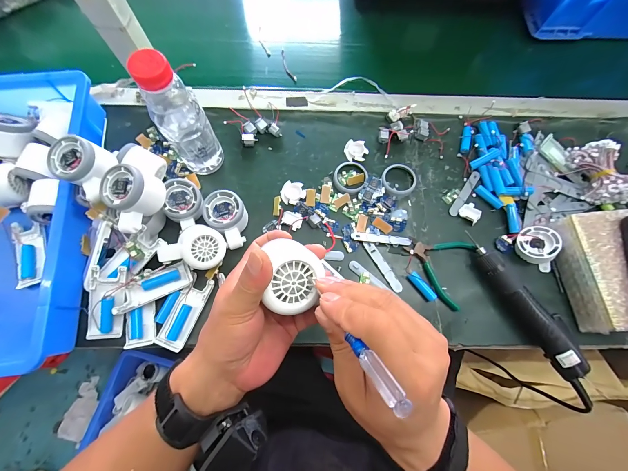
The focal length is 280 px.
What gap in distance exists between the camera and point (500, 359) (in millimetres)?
711

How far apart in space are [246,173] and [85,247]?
25.6 cm

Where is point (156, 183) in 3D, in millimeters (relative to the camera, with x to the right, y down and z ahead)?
(-214, -71, 379)

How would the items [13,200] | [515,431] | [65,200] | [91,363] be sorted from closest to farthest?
[65,200], [13,200], [515,431], [91,363]

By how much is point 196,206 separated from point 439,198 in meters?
0.393

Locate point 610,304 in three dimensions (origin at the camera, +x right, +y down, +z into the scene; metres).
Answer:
(0.409, 0.095, 0.386)

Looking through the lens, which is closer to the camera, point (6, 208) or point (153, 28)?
point (6, 208)

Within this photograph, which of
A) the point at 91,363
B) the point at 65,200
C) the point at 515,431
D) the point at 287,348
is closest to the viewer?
the point at 287,348

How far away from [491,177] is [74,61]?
3.208 ft

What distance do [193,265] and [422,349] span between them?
1.015 feet

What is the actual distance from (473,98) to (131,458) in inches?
26.98

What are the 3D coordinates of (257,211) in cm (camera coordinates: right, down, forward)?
(-9.4, -4.0, 46.3)

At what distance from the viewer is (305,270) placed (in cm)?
23.2

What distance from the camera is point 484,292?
430 mm

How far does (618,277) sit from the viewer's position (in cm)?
39.0

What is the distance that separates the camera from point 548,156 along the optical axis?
0.493 m

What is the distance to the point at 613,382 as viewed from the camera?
2.104 ft

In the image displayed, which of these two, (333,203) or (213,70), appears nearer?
(333,203)

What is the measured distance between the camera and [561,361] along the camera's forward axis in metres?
0.376

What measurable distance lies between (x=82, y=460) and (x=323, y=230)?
36.6 centimetres

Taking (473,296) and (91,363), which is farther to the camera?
(91,363)

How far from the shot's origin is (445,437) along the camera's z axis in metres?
0.220

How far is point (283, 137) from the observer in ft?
1.646
